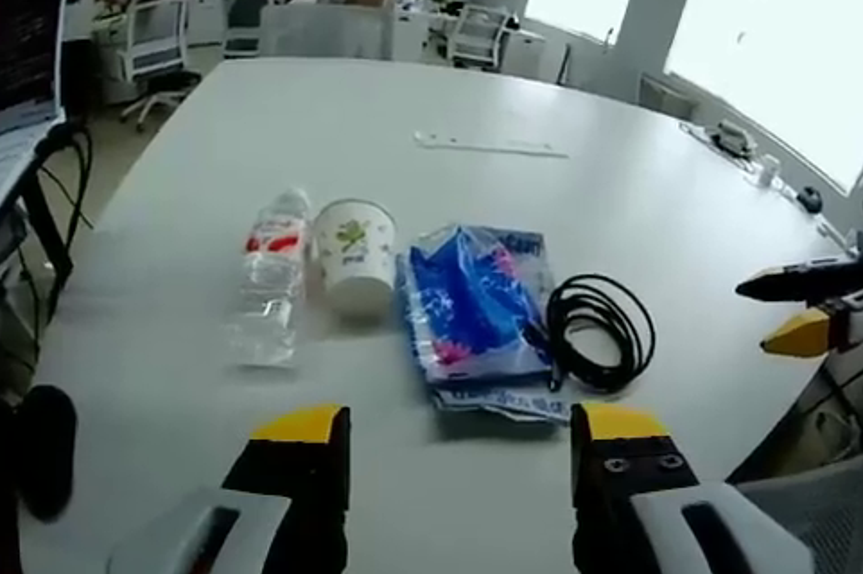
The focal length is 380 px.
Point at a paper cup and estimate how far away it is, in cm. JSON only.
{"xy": [352, 228], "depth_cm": 28.6}
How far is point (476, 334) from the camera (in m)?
0.264
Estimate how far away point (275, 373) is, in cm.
23.4
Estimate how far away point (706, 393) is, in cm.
29.5
